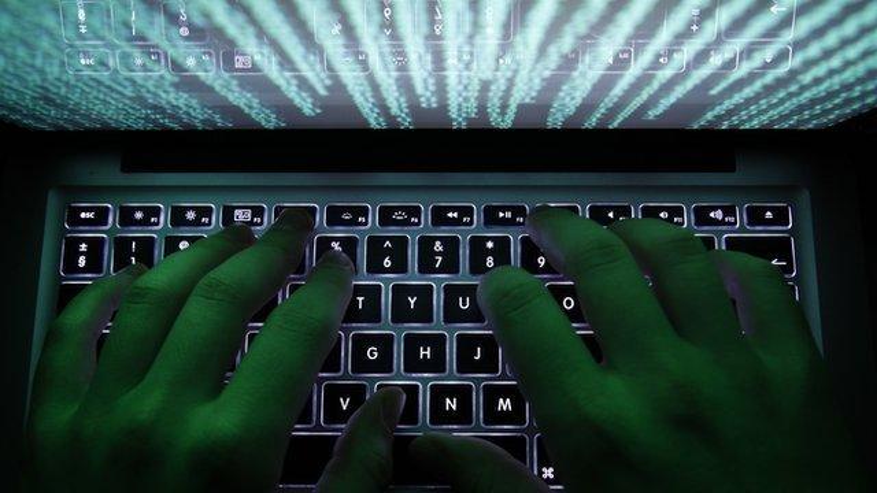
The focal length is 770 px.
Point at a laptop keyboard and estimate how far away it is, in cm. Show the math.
Location: (407, 299)
Opposite edges: (62, 293), (796, 288)
Span in pixels = √((796 − 62)² + (293 − 288)²) = 734 px
Real span ≈ 27.0 cm
Distance = focal length × real span ÷ span in pixels = 770 × 27.0 ÷ 734 = 28.3 cm
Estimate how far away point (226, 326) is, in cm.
24.6
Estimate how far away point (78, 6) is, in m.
0.245
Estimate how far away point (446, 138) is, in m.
0.295
